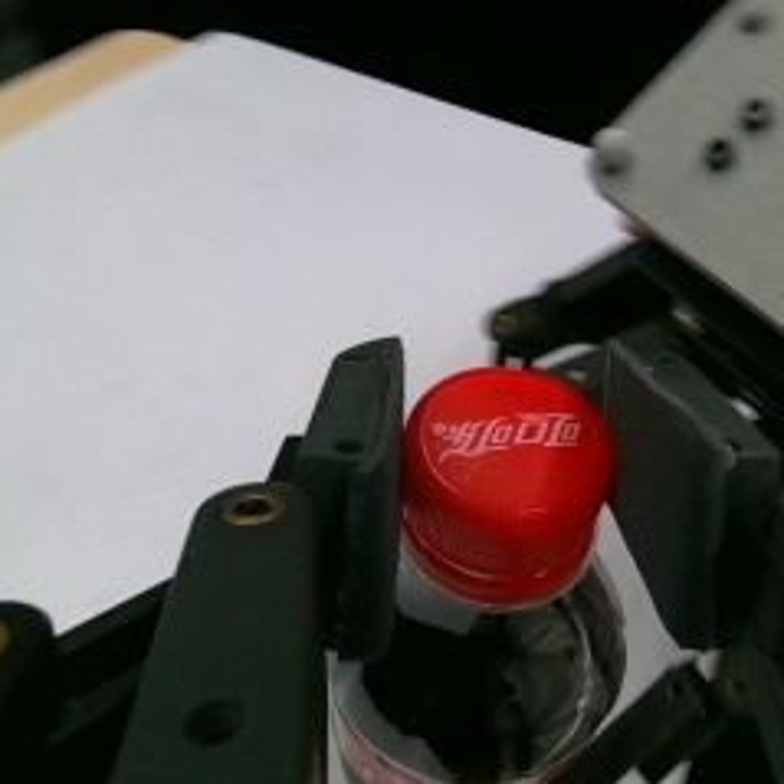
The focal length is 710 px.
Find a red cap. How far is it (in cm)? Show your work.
Location: (506, 437)
Endpoints: (508, 372), (508, 605)
Apparent size = 605 - 372 = 233 px
True size ~ 3.5 cm
Distance from the camera = focal length * true size / apparent size = 710 * 3.5 / 233 = 10.7 cm
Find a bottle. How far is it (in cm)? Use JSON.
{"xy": [477, 706], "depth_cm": 11.1}
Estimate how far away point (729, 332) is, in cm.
14.8
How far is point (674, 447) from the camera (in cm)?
8.8
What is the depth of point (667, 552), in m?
0.090
